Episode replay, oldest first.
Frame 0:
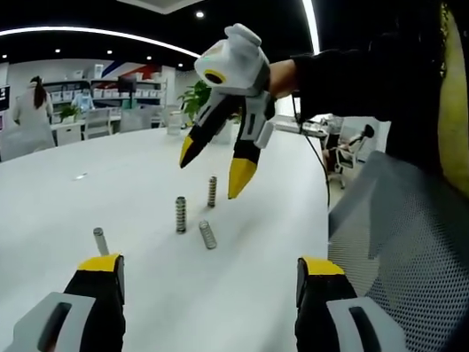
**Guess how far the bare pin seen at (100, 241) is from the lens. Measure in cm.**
15.3 cm.

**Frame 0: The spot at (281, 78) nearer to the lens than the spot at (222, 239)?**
Yes.

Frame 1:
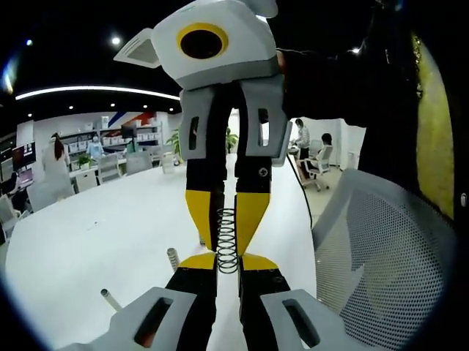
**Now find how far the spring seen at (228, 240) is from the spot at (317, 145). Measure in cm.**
379.1 cm.

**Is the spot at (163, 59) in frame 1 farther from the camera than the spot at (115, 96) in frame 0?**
No.

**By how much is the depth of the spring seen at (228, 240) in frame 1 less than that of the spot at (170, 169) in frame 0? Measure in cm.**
41.3 cm.

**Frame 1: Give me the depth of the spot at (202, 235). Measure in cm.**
10.7 cm.

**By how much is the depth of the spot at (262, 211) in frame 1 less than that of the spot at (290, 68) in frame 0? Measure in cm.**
13.7 cm.

